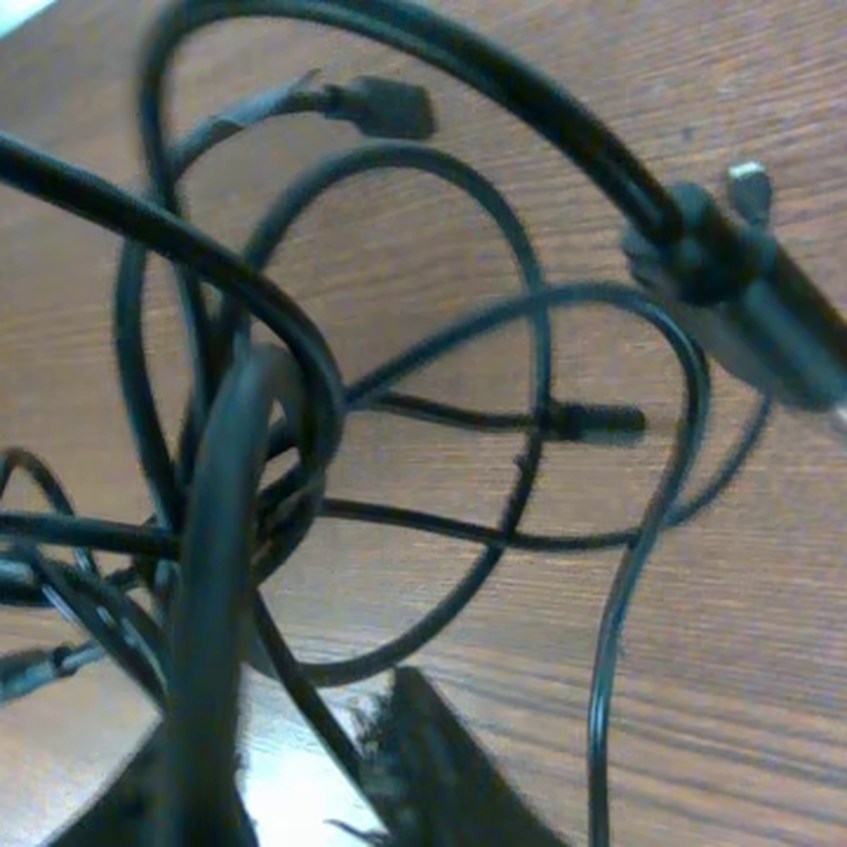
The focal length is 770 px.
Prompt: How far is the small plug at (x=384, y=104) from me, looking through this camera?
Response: 0.324 meters.

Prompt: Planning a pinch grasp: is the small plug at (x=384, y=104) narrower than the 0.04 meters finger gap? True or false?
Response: True.

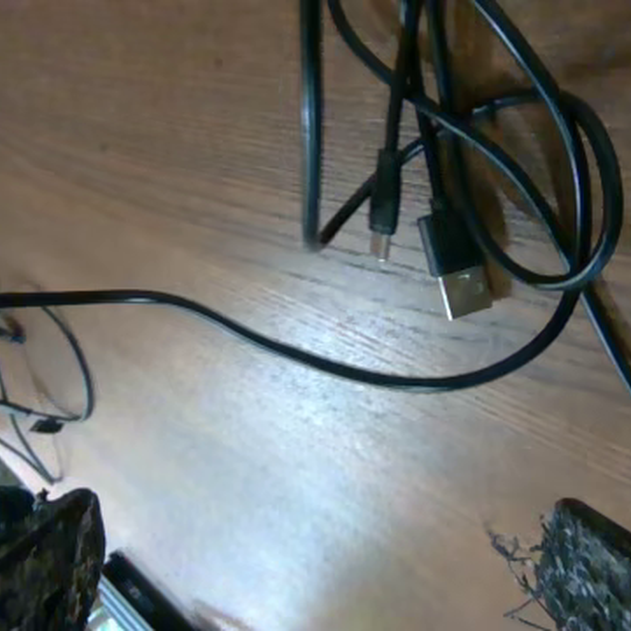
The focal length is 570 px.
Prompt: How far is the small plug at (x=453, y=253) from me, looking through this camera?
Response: 0.150 meters.

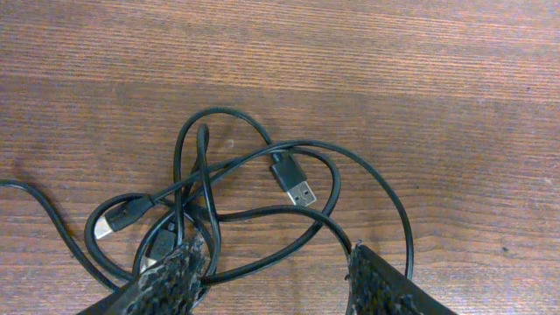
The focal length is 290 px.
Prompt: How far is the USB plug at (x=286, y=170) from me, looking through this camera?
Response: 0.163 meters.

